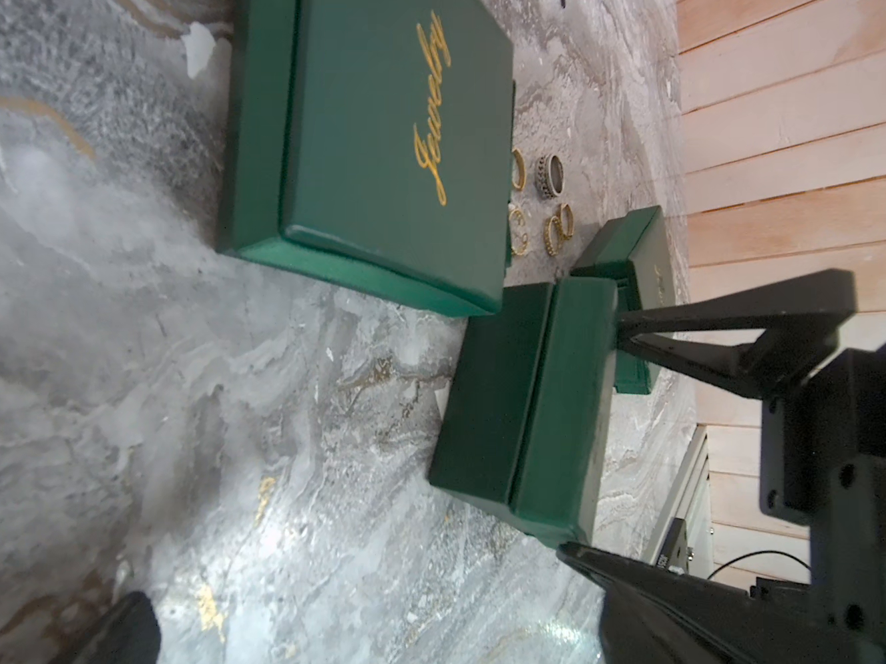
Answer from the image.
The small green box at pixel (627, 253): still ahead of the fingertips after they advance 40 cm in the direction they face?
nope
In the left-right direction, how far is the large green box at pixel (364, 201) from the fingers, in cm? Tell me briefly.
It comes to 0.3 cm to the left.
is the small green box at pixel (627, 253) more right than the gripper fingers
yep
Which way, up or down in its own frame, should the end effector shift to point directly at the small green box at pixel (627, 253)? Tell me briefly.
You'd move up.
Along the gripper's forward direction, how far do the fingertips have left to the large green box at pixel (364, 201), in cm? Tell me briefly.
That'd be 3.6 cm.
